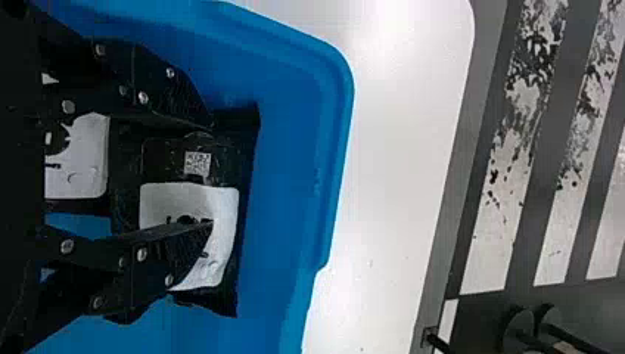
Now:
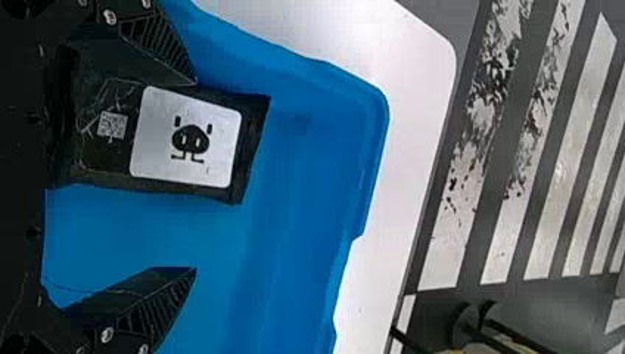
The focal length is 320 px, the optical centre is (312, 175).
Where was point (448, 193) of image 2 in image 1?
[489, 187]
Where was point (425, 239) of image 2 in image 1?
[465, 238]
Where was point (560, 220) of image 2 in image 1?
out of view
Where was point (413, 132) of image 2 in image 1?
[419, 114]
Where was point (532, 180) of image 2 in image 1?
[591, 167]
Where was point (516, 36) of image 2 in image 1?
[562, 4]
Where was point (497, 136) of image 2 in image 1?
[544, 120]
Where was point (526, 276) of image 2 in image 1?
[589, 276]
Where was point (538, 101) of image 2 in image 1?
[593, 76]
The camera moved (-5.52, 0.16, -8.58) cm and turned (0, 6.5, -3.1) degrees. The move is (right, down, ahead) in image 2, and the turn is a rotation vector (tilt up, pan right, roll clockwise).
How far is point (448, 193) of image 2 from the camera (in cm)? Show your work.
In image 1: (489, 187)
Lens distortion: small
Corrected for the turn = (489, 187) rotated by (0, -6.5, 3.1) degrees = (443, 194)
Disparity in x = 443 - 448 = -5 px, too small to triangulate
Depth ~ 180.4 cm
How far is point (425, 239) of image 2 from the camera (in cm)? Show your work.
In image 1: (465, 238)
Lens distortion: small
Corrected for the turn = (465, 238) rotated by (0, -6.5, 3.1) degrees = (419, 242)
Disparity in x = 419 - 425 = -6 px, too small to triangulate
Depth ~ 175.9 cm
